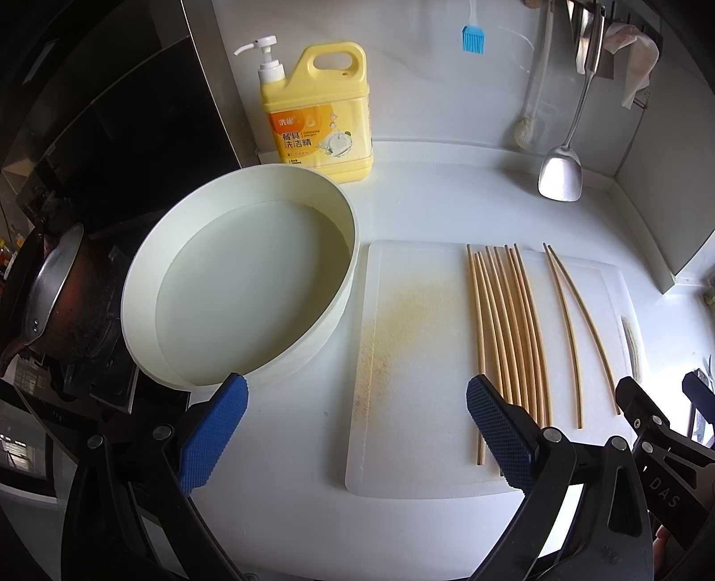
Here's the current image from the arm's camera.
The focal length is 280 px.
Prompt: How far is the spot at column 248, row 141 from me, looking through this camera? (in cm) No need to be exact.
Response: 38

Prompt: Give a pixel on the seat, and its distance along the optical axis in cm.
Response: No seat in view

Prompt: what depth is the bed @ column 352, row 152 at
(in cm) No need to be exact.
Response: Not in the image

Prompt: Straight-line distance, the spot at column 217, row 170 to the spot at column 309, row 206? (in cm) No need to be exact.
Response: 18

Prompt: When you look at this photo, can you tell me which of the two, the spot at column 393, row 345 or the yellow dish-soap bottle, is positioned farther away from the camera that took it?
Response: yellow dish-soap bottle

